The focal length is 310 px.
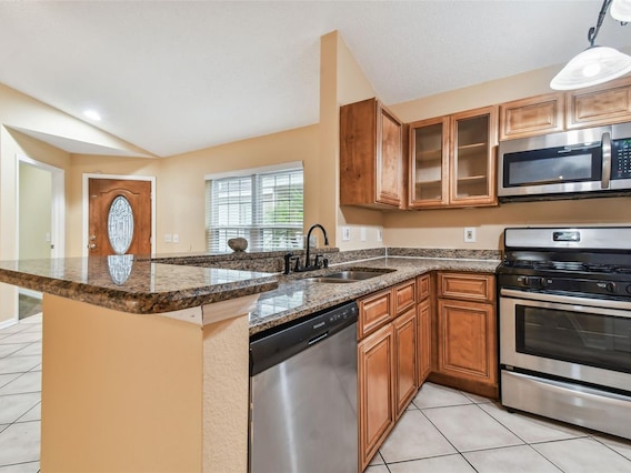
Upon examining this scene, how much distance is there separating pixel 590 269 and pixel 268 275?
224cm

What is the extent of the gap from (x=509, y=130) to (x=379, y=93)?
123cm

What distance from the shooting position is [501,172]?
2350 millimetres

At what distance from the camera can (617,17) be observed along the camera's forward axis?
1.25m

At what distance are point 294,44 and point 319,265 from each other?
185 cm

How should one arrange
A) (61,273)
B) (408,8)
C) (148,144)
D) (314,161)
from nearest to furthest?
(61,273), (408,8), (314,161), (148,144)

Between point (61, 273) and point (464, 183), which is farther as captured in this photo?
point (464, 183)

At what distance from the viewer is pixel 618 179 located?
1.95 meters

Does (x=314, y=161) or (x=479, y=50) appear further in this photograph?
(x=314, y=161)

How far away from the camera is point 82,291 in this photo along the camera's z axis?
0.57m

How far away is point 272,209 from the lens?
403cm

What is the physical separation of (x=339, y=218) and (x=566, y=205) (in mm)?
1778

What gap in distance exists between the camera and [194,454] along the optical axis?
621mm

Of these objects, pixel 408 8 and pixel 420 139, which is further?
pixel 420 139

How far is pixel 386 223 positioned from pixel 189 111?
265cm

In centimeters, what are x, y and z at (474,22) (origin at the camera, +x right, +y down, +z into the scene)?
(115, -154, 219)

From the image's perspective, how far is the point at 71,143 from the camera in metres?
4.35

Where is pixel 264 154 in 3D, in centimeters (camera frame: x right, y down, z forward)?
(-66, -108, 409)

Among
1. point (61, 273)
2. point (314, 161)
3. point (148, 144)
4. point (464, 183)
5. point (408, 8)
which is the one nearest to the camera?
point (61, 273)

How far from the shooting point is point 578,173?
81.9 inches

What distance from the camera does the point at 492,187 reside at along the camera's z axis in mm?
2434

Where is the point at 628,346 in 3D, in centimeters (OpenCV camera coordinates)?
(174, 62, 168)

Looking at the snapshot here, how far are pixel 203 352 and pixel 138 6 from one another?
9.09ft
